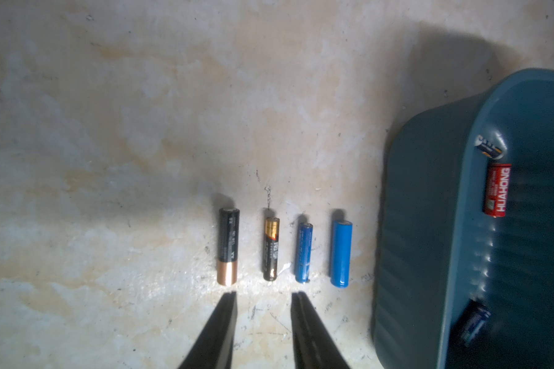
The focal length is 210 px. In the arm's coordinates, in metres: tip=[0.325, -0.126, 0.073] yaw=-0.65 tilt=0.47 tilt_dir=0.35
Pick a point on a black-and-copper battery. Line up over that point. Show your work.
Black-and-copper battery: pixel (228, 214)
Going straight down, the gripper lands at: (249, 251)
Error right in the picture ≈ -0.015 m
Error up in the picture ≈ 0.029 m
Picture right, in the arm's axes = (cos(yaw), sin(yaw)) = (cos(-0.65), sin(-0.65)) = (0.796, -0.605)
Picture up, in the arm's axes = (-sin(yaw), cos(yaw)) = (0.605, 0.796)
Move = error right × picture right + error up × picture up = -0.015 × (0.796, -0.605) + 0.029 × (0.605, 0.796) = (0.006, 0.032) m
Goal = tip + move = (0.325, -0.126) + (0.006, 0.032) = (0.331, -0.094) m
Length of the move = √(0.006² + 0.032²) = 0.033 m
Lined up to begin with (within 0.02 m)? 0.033 ≥ 0.02, so no
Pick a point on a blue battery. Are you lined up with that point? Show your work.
Blue battery: pixel (306, 228)
Going straight down, the gripper lands at: (249, 251)
Error right in the picture ≈ 0.041 m
Error up in the picture ≈ 0.015 m
Picture right, in the arm's axes = (cos(yaw), sin(yaw)) = (cos(-0.65), sin(-0.65)) = (0.796, -0.605)
Picture up, in the arm's axes = (-sin(yaw), cos(yaw)) = (0.605, 0.796)
Move = error right × picture right + error up × picture up = 0.041 × (0.796, -0.605) + 0.015 × (0.605, 0.796) = (0.042, -0.013) m
Goal = tip + move = (0.325, -0.126) + (0.042, -0.013) = (0.367, -0.139) m
Length of the move = √(0.042² + (-0.013)²) = 0.044 m
Lined up (within 0.02 m)? 0.044 ≥ 0.02, so no
